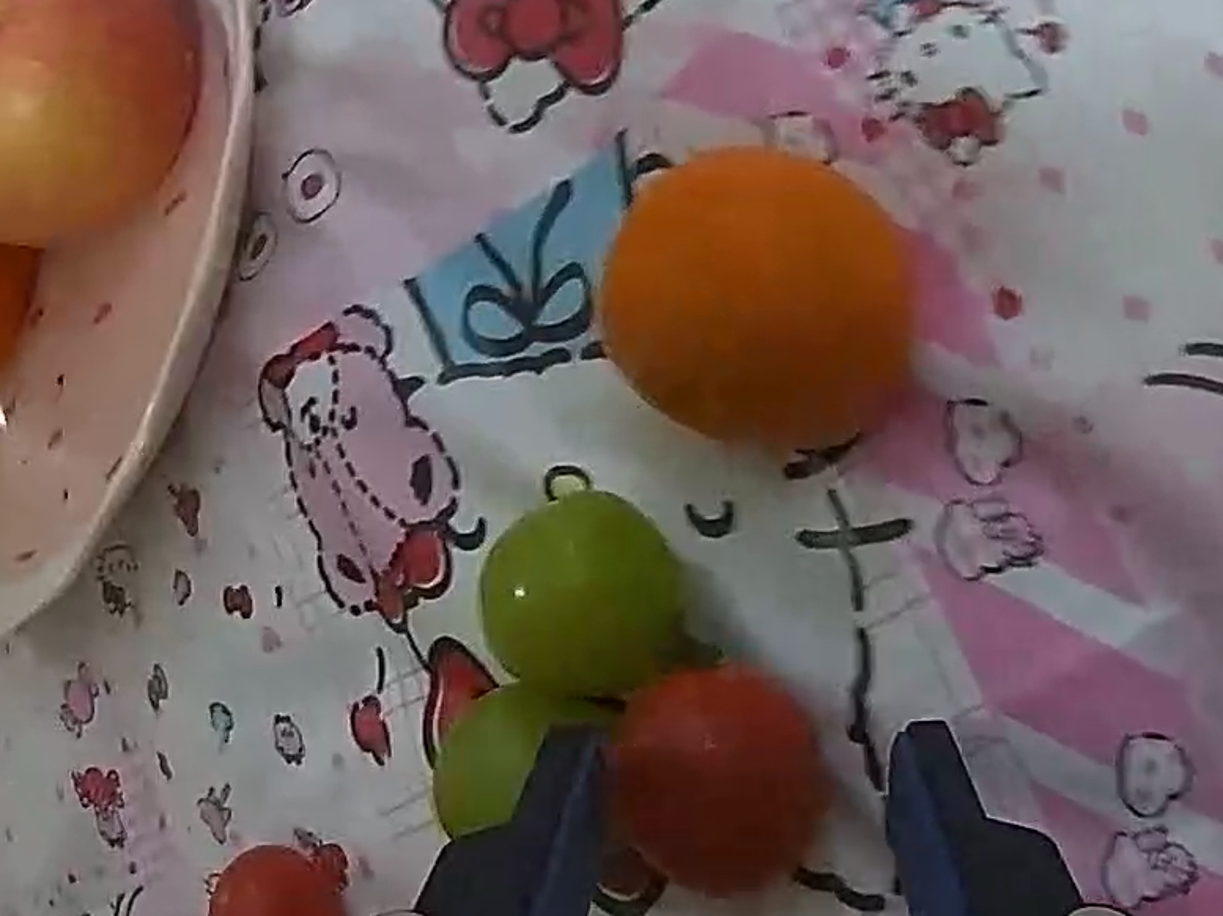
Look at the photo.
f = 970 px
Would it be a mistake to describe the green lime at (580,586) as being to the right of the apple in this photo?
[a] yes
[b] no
b
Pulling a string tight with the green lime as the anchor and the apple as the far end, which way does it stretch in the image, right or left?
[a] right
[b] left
b
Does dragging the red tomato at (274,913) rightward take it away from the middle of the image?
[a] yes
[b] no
b
